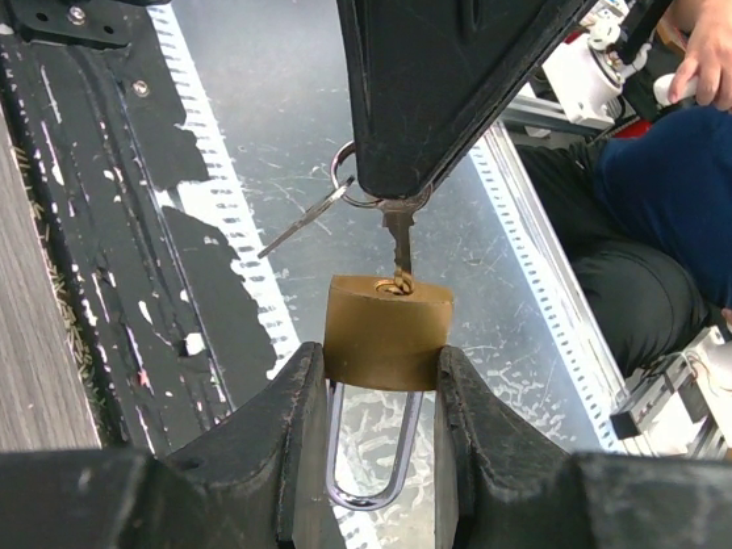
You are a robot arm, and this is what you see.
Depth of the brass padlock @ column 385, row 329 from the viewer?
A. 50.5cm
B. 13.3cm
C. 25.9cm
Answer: B. 13.3cm
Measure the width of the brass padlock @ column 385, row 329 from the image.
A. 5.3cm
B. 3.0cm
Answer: B. 3.0cm
